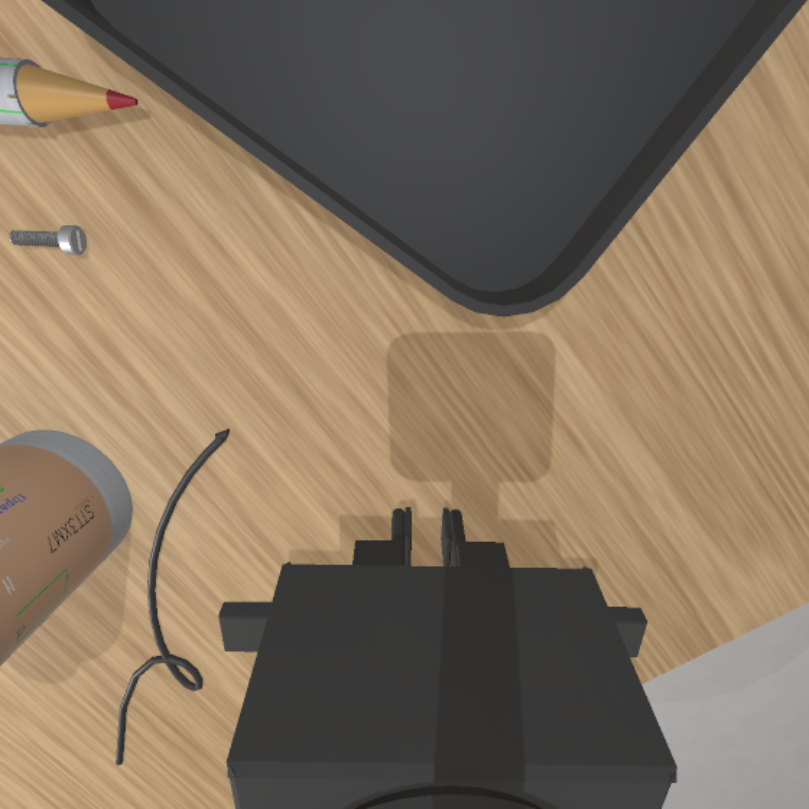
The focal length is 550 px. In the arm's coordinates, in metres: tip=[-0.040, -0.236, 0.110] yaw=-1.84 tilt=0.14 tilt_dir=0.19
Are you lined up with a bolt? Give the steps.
Bolt: pixel (49, 239)
Going straight down, the gripper lands at: (427, 496)
Offset right in the picture: about -0.127 m
Offset up in the picture: about 0.093 m
Picture right, in the arm's axes = (cos(yaw), sin(yaw)) = (cos(-1.84), sin(-1.84)) = (-0.266, -0.964)
Picture up, in the arm's axes = (-sin(yaw), cos(yaw)) = (0.964, -0.266)
Move = offset right * picture right + offset up * picture up = -0.127 * (-0.266, -0.964) + 0.093 * (0.964, -0.266) = (0.123, 0.098) m
New position = tip + move = (-0.040, -0.236) + (0.123, 0.098) = (0.083, -0.138) m
Length of the move = sqrt(0.123^2 + 0.098^2) = 0.157 m
Lined up (within 0.02 m)? 0.157 >= 0.02, so no
